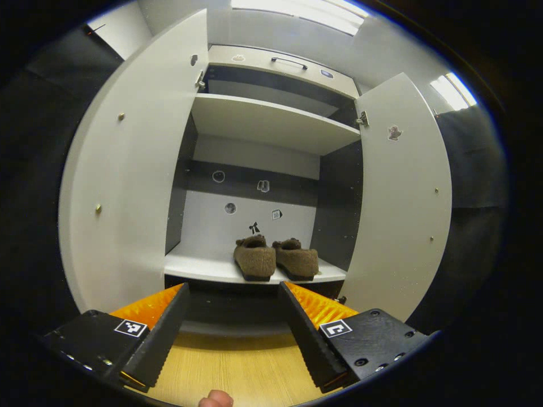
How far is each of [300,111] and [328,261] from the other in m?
0.509

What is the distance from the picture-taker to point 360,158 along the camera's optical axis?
1.518ft

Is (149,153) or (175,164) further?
(175,164)

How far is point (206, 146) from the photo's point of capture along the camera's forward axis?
57.7 centimetres

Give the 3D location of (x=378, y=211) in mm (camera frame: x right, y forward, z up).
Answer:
(253, 372, -21)

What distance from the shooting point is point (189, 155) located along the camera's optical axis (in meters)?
0.491

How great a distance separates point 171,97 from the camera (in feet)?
0.648

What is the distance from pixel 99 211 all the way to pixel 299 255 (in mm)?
351

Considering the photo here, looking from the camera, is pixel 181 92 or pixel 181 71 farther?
pixel 181 92

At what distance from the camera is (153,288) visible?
22.5 centimetres

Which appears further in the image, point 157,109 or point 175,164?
point 175,164

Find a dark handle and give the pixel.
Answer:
(289, 61)

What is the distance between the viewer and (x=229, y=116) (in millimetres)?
444

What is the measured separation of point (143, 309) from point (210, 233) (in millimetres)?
539

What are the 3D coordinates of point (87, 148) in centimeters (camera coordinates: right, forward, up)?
(-12.1, 6.8, 4.5)

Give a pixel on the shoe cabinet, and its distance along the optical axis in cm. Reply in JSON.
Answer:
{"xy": [270, 121], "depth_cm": 46.6}

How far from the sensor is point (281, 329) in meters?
0.368

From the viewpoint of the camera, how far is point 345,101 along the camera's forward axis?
488 millimetres

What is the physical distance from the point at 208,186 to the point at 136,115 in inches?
18.73
